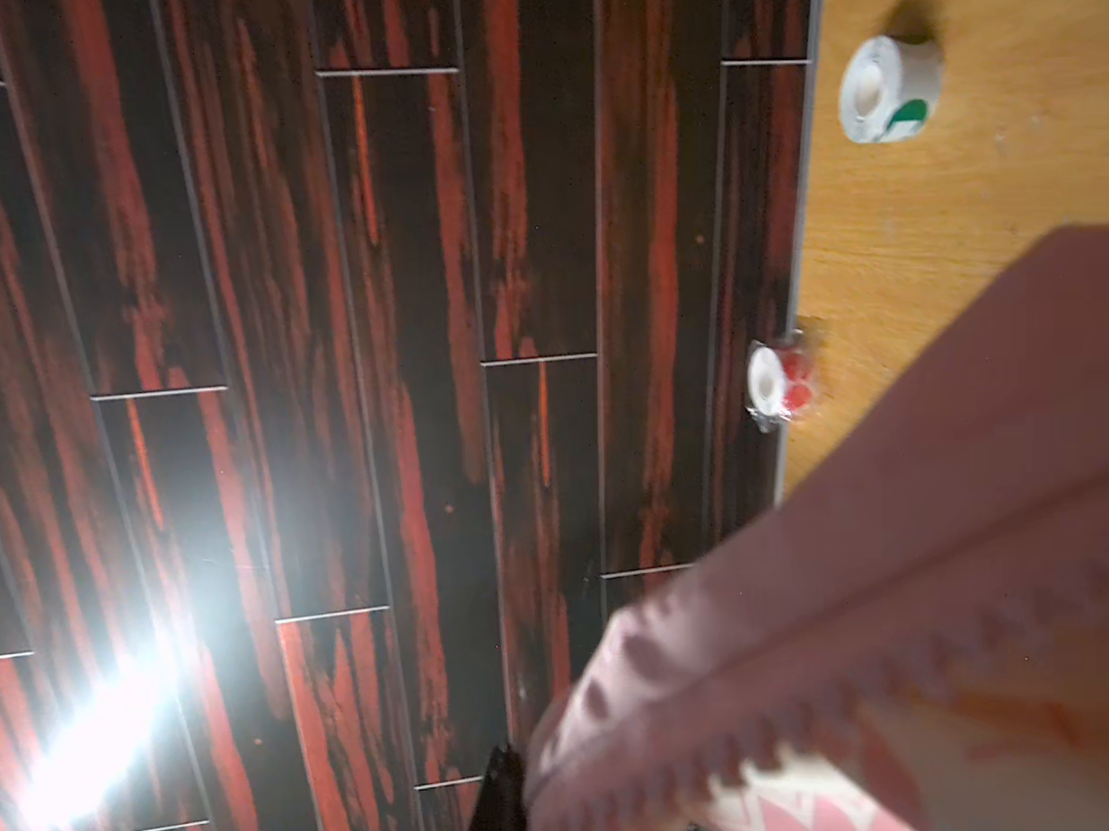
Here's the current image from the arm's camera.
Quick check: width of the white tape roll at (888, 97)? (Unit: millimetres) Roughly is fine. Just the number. 55
